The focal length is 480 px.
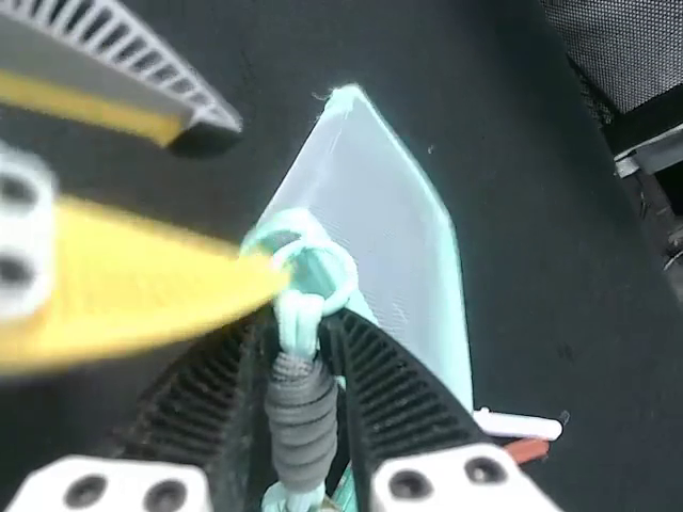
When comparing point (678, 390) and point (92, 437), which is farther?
point (678, 390)

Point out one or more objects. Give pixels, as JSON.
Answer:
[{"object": "teal translucent pouch", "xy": [375, 204]}]

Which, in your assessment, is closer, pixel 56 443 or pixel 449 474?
pixel 449 474

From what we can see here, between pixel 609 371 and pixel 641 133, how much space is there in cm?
28.1

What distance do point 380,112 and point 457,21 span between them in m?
0.132

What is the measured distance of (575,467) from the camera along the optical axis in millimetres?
358

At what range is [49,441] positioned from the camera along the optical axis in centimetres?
24.8

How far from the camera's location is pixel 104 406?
0.262m

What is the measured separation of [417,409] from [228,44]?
1.050 ft

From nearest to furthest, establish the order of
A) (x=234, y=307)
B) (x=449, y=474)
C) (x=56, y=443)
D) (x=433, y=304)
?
(x=449, y=474)
(x=234, y=307)
(x=56, y=443)
(x=433, y=304)

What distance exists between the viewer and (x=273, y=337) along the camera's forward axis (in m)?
0.123

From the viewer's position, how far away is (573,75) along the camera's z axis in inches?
18.54

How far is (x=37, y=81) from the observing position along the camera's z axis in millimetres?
98

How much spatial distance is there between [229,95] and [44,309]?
29.0 centimetres

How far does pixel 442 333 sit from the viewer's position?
325 mm

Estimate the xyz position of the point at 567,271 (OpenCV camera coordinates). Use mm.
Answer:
(192, 18, 403)

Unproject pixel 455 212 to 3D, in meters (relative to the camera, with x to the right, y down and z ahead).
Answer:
(0.094, -0.029, 0.378)

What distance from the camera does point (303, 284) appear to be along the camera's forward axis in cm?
14.6
